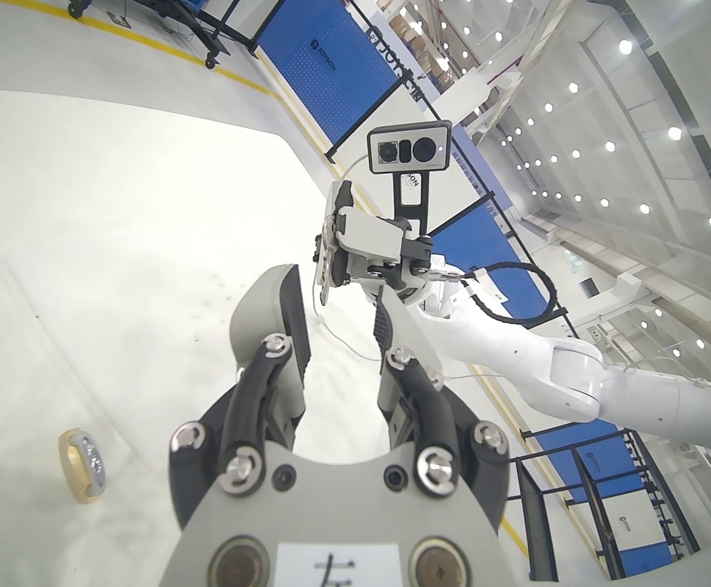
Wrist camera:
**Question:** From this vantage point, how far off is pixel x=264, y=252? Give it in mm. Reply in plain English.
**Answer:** It's roughly 401 millimeters from the lens.

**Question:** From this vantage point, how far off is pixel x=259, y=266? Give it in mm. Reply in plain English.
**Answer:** It's roughly 378 millimeters from the lens.

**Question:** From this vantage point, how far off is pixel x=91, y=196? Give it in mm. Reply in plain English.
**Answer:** It's roughly 233 millimeters from the lens.

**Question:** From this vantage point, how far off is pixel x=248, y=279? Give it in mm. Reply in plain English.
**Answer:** It's roughly 352 millimeters from the lens.

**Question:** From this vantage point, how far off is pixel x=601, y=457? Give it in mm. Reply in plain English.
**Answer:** It's roughly 3648 millimeters from the lens.

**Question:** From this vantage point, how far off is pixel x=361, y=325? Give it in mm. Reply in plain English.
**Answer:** It's roughly 543 millimeters from the lens.

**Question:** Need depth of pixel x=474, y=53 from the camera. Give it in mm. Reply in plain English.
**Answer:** Somewhere near 4856 millimeters.

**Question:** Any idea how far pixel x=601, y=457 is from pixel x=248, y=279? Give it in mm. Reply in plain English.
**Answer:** Estimated: 5497 millimeters.

